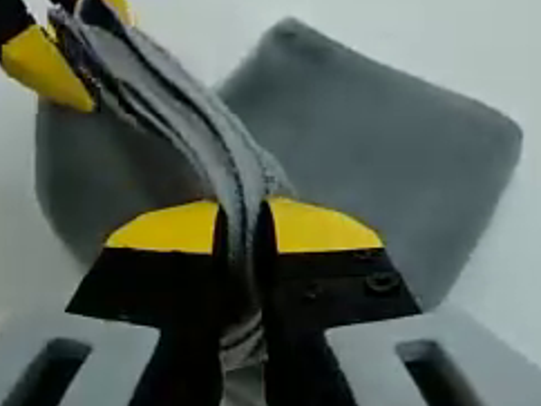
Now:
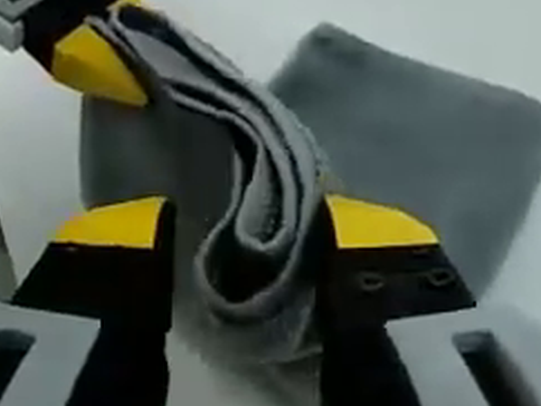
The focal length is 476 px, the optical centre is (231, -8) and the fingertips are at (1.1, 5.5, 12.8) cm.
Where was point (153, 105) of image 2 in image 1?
[99, 111]
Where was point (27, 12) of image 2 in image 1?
out of view
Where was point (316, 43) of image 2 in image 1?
[280, 38]
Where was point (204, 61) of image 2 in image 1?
[152, 66]
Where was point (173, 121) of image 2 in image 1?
[124, 124]
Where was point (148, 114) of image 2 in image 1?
[99, 117]
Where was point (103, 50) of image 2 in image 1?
[51, 54]
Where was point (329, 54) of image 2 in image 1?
[293, 50]
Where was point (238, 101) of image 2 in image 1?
[182, 108]
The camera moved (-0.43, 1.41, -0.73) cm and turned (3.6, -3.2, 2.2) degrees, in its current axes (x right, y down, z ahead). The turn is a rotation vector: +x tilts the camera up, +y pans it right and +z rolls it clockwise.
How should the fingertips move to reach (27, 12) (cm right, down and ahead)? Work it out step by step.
In image 1: out of view, so can't triangulate
Depth: about 21.1 cm
Right of the camera: about -9.7 cm
Down from the camera: about 0.9 cm
Offset = (right, down, depth) - fingertips = (-9.7, 0.9, 21.1) - (1.1, 5.5, 12.8) = (-10.8, -4.6, 8.3) cm
Would the fingertips close on that exact spot? no
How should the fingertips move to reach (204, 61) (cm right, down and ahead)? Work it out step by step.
In image 1: (152, 66)
Lens distortion: small
Corrected for the turn = (152, 66) rotated by (-3.6, 3.2, -2.2) degrees = (182, 99)
Disparity in y = 99 - 61 = 38 px
Pixels from centre = 99 - (-8) = 107 px
Depth = (focal length * move down - pixels from centre * move ahead) / disparity = (476 * 1.41 - 107 * (-0.73)) / 38 = (671.16 - (-78.11)) / 38 = 749.27 / 38 = 19.7 cm
Right of the camera = (x - centre x) * depth / focal length = (204 - 231) * 19.7 / 476 = -1.1 cm
Down from the camera = (y - centre y) * depth / focal length = (61 - (-8)) * 19.7 / 476 = 2.9 cm
Offset = (right, down, depth) - fingertips = (-1.1, 2.9, 19.7) - (1.1, 5.5, 12.8) = (-2.2, -2.6, 6.9) cm
Would the fingertips close on that exact spot? no
